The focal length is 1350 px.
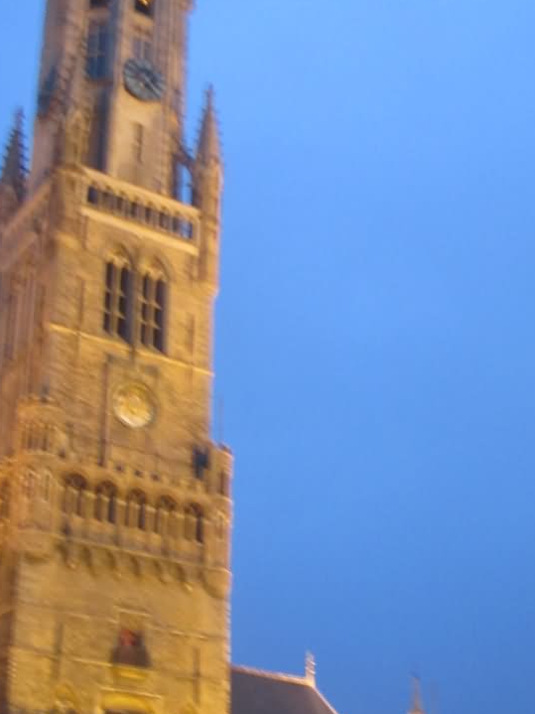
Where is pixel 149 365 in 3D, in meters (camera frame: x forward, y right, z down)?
(55.24, -4.85, 0.36)

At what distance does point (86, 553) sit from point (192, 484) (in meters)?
5.80

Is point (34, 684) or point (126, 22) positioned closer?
point (34, 684)

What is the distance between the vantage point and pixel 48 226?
55.6m

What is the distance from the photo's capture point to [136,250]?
188 feet

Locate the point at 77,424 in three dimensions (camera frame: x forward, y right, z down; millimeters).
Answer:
(52199, -7355, 2612)

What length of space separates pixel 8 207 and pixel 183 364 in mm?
11880

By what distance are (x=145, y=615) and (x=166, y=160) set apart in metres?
21.0

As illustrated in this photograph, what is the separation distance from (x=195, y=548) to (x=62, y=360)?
9.02 meters

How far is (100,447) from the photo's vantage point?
5231cm

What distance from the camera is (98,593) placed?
163ft

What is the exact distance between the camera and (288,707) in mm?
57430

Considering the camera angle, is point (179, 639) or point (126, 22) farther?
point (126, 22)

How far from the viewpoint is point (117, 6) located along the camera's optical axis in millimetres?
62268

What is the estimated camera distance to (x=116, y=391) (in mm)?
53782

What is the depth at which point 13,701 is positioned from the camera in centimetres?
4582

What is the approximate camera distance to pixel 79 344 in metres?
53.5

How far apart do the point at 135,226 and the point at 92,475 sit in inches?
470

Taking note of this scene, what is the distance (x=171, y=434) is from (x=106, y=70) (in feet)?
57.5

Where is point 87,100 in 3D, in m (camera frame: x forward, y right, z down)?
(59.64, -7.94, -11.30)
